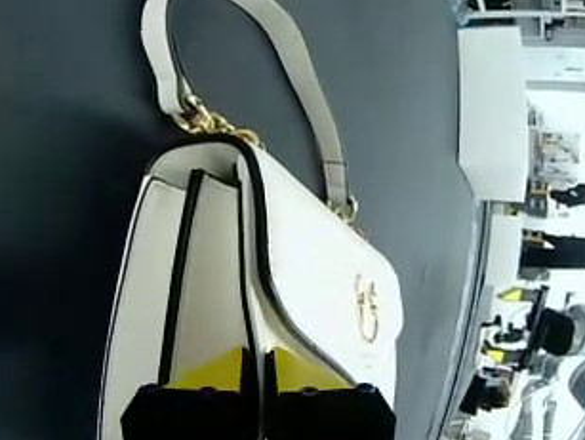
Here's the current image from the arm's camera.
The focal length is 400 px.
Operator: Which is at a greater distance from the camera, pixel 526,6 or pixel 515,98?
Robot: Pixel 526,6
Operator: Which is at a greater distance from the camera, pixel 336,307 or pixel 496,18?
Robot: Pixel 496,18
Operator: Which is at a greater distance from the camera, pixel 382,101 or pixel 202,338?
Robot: Pixel 382,101
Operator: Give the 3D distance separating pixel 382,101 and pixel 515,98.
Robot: 50.4 cm
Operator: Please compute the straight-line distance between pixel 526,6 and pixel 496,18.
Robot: 39.9 cm
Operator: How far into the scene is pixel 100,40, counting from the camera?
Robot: 13.2 cm
